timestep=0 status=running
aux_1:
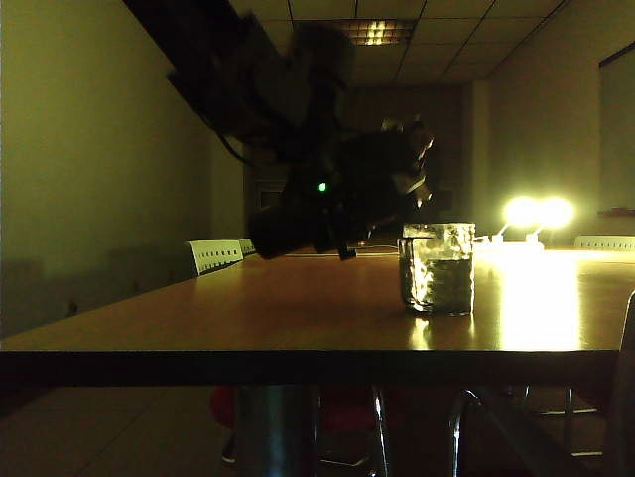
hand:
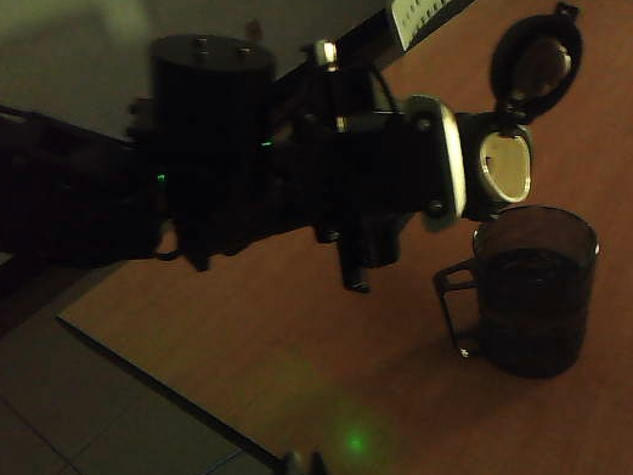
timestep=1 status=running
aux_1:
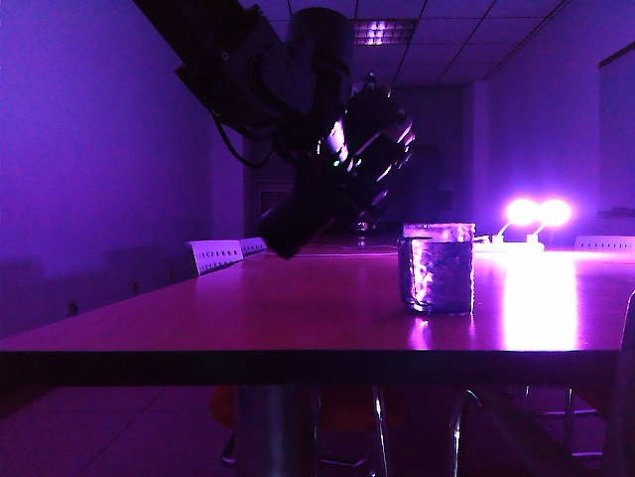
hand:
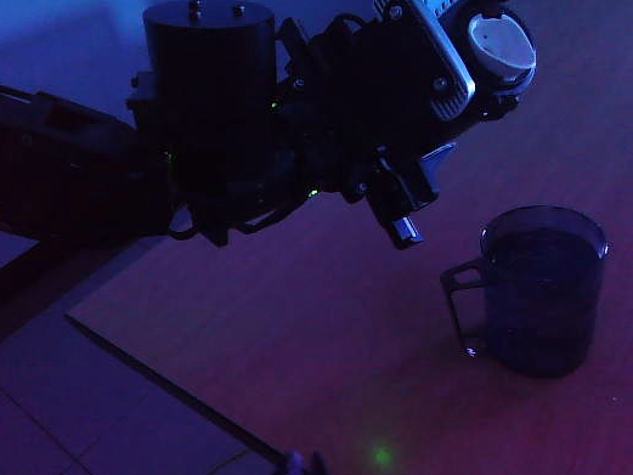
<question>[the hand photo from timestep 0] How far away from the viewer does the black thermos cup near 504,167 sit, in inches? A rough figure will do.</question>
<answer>13</answer>
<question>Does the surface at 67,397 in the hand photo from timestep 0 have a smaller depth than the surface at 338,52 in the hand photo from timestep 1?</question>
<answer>no</answer>
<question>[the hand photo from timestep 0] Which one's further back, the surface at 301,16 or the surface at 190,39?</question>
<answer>surface at 301,16</answer>
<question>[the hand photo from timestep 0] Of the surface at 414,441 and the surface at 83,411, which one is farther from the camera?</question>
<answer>surface at 83,411</answer>
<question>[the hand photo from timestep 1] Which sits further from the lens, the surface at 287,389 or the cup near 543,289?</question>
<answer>surface at 287,389</answer>
